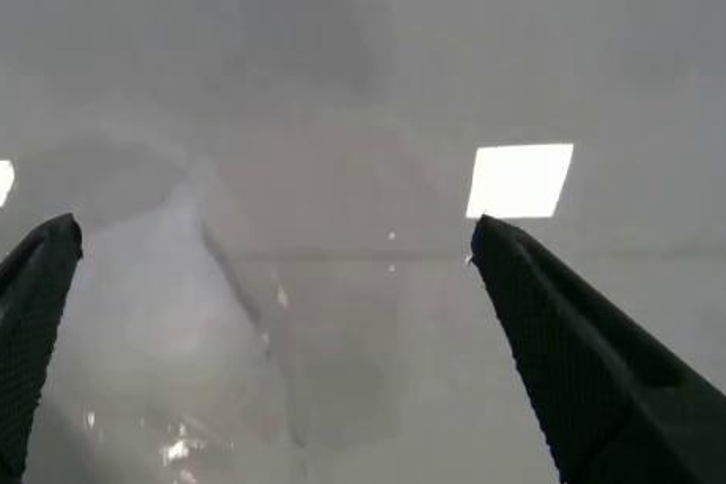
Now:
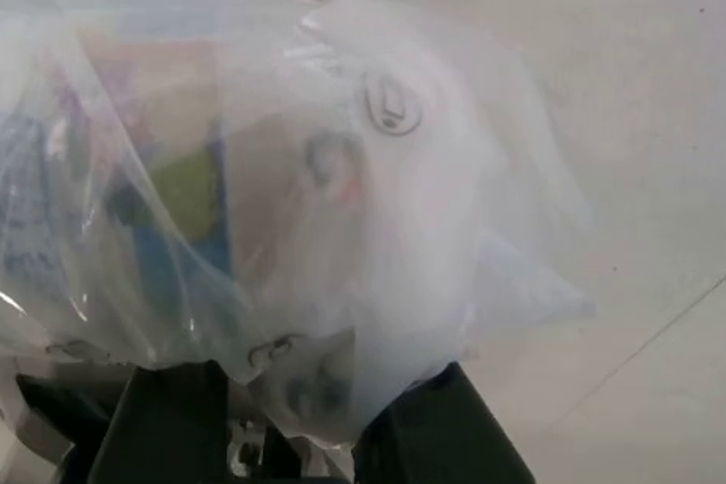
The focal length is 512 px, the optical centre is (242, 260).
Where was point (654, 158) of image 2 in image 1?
out of view
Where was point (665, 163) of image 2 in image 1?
out of view
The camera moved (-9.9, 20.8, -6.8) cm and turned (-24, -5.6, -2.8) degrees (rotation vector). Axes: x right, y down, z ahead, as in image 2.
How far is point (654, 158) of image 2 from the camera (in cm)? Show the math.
Match in image 1: out of view, so can't triangulate
Depth ≈ 40.6 cm
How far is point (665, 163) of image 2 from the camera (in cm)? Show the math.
Match in image 1: out of view, so can't triangulate
Depth ≈ 40.6 cm
